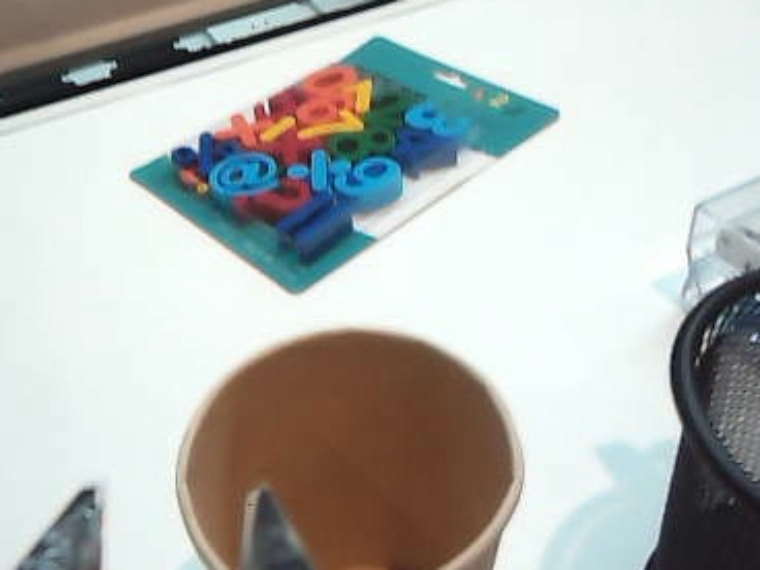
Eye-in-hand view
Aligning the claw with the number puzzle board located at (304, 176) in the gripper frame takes 2.4 centimeters right and 13.8 centimeters down.
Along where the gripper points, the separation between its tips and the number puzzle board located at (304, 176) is 30.6 centimeters.
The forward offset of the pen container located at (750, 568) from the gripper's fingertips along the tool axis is 6.6 centimeters.
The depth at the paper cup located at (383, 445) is 24.7 centimeters.
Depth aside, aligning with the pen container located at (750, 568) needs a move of 11.0 centimeters right and 9.2 centimeters down.
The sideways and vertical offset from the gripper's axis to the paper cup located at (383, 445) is 3.9 centimeters right and 10.8 centimeters down.
